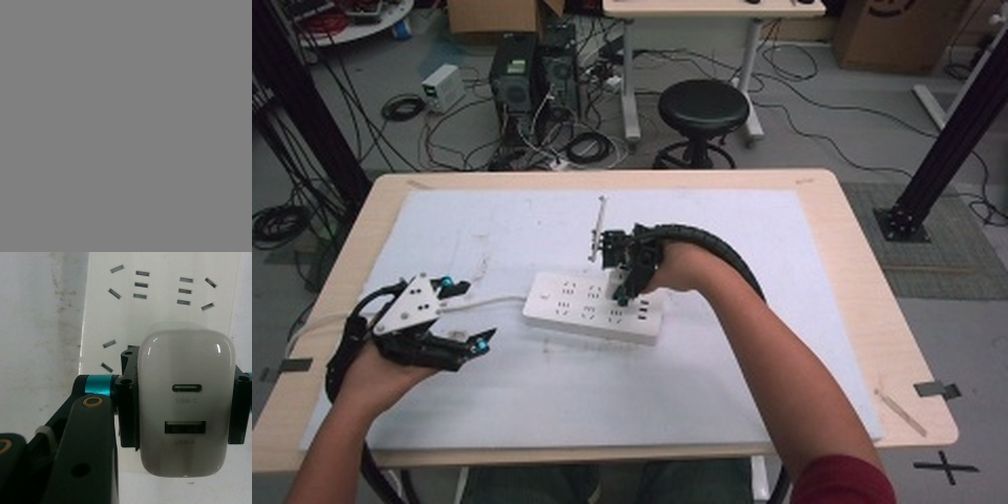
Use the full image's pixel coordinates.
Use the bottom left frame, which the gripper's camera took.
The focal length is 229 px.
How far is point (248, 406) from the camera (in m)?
0.09
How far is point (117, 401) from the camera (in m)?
0.09
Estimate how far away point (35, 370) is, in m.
0.16
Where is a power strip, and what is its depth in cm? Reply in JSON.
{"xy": [161, 295], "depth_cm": 13.0}
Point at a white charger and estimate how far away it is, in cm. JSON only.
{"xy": [185, 409], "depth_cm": 8.7}
